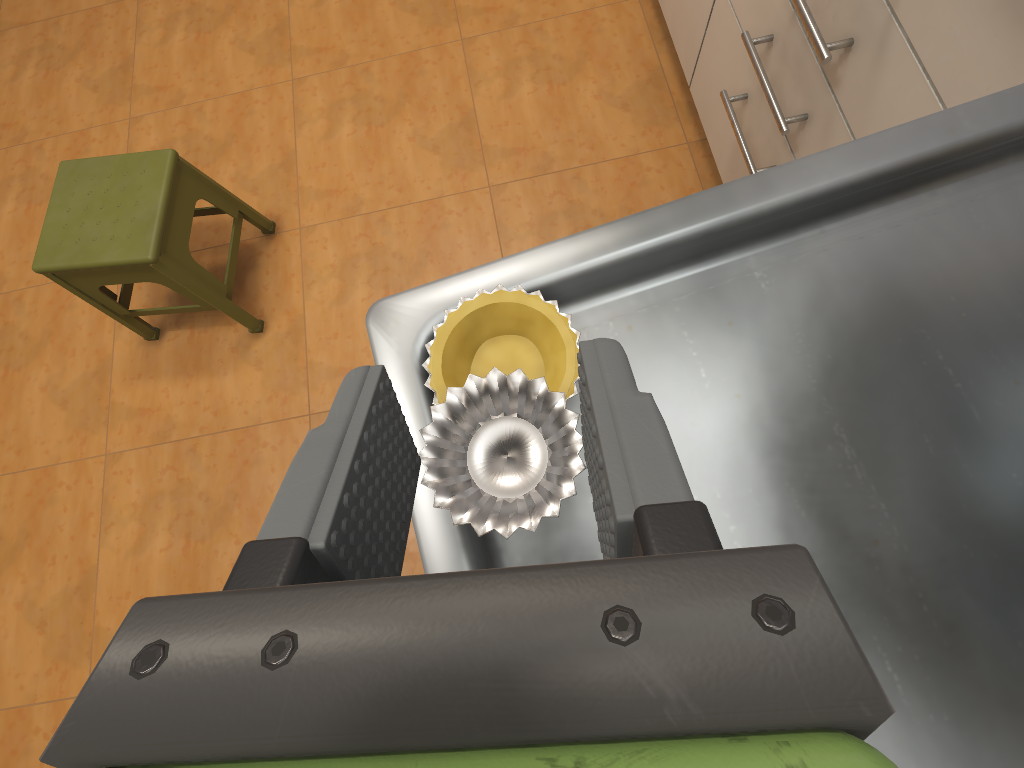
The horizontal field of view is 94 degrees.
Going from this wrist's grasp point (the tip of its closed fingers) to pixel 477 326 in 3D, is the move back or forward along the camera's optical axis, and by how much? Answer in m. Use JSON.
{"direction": "forward", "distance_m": 0.071}

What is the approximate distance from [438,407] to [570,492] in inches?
1.86

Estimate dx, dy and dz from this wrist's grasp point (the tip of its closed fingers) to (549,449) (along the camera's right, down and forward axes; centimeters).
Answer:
(1.8, 1.5, 2.5)

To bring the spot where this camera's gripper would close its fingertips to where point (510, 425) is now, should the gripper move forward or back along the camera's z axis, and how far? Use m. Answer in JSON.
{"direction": "forward", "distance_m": 0.028}

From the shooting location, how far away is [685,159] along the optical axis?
1.15 m

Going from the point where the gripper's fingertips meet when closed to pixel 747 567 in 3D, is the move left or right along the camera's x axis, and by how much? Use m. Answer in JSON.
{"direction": "right", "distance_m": 0.036}

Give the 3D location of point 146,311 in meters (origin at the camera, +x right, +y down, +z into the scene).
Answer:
(-0.812, -0.161, 1.060)

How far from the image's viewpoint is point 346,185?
1.24 meters

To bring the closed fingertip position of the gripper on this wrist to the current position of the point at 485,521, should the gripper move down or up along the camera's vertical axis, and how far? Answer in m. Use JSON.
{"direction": "down", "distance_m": 0.034}

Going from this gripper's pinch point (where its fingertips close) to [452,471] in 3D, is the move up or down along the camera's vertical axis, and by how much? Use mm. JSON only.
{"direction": "down", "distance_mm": 21}

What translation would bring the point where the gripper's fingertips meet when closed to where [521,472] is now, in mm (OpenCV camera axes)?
(9, 22, 24)

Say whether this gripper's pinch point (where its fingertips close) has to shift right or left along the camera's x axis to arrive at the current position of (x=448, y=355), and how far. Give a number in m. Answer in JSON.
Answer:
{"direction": "left", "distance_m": 0.021}

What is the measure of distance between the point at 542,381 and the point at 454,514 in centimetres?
4.7

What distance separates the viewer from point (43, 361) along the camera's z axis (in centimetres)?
119.0

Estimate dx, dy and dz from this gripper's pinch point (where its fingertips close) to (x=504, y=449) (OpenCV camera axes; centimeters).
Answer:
(0.3, 1.5, 2.6)

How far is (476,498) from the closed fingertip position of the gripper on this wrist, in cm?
3.6

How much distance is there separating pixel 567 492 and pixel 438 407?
0.152ft

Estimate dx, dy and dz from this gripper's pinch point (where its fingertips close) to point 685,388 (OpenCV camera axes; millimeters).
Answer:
(78, -4, 69)

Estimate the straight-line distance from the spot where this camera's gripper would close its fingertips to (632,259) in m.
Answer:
0.11

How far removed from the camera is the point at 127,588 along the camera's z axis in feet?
3.33
